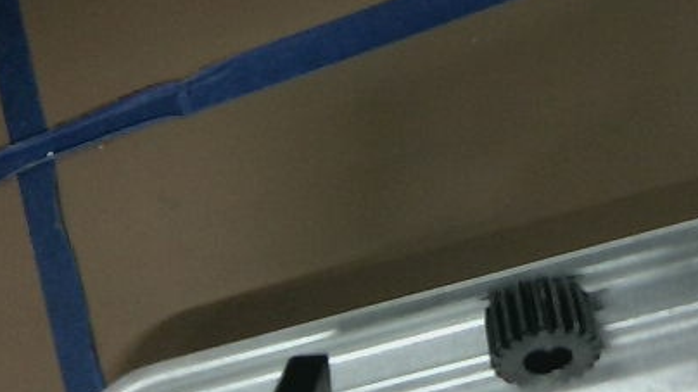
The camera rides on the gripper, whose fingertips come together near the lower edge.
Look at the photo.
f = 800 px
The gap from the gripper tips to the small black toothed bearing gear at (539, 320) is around 1.9 cm.
